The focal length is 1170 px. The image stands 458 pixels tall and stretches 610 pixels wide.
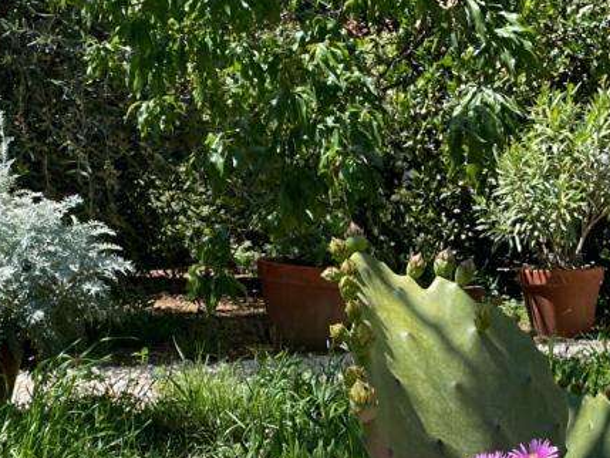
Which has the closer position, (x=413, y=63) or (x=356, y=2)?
(x=356, y=2)

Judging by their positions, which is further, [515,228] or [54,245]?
[515,228]

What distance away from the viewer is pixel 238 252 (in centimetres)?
704

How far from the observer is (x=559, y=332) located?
6737 millimetres

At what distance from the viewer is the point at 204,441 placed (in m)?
3.62

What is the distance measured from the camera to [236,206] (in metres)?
6.76

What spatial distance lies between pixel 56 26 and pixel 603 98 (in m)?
3.06

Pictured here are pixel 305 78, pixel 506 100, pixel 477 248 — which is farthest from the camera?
pixel 477 248

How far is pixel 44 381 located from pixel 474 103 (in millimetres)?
1654

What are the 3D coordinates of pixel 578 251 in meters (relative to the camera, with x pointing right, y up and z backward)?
(1.60, -0.12, -6.74)

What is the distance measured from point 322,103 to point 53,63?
10.9ft

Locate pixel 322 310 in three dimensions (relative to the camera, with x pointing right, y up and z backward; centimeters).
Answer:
(9, -44, -636)

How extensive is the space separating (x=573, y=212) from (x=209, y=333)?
2176 millimetres

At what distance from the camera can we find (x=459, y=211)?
746cm

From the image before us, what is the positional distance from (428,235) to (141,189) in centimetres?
180

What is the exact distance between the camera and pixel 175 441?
11.8 ft

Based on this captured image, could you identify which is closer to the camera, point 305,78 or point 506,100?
point 506,100

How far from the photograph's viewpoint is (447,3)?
10.8ft

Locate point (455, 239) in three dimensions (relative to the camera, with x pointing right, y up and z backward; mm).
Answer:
(962, -67, -7435)

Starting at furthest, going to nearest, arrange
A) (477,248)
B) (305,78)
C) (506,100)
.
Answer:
(477,248)
(305,78)
(506,100)

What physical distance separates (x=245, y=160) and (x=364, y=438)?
9.88 feet

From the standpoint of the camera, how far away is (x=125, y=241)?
7.43 metres

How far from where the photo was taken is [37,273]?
4.18 metres
